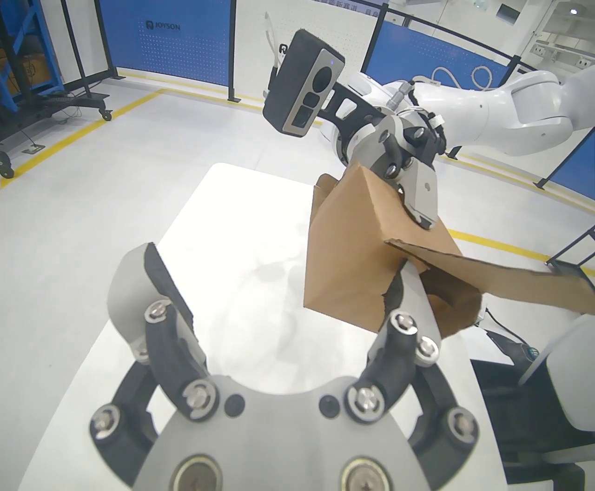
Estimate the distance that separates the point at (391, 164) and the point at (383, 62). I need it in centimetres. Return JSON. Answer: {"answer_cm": 297}
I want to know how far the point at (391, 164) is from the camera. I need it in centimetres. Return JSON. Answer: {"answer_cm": 17}
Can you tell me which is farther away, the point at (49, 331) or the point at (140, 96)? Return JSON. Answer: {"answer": "point at (140, 96)"}
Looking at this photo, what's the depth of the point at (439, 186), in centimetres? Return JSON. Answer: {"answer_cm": 220}
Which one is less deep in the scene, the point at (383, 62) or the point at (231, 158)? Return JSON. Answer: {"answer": "point at (231, 158)"}
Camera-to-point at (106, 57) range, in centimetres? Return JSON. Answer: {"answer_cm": 248}
